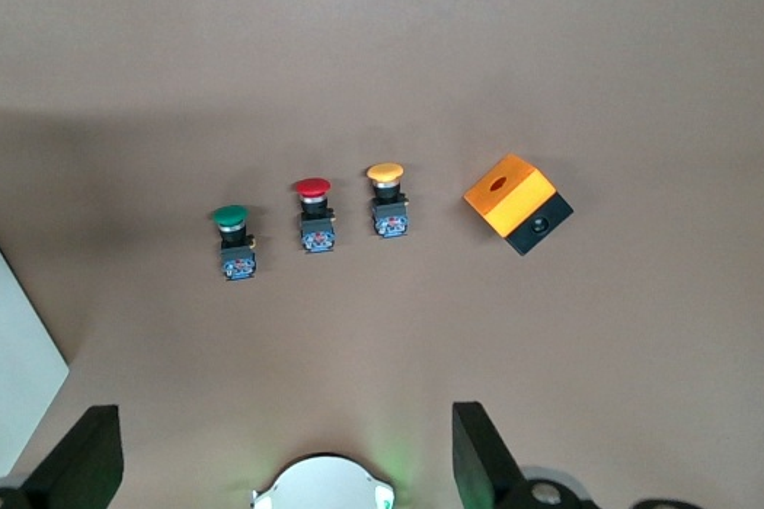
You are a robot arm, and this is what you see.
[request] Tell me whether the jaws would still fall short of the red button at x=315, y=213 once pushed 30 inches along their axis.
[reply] No.
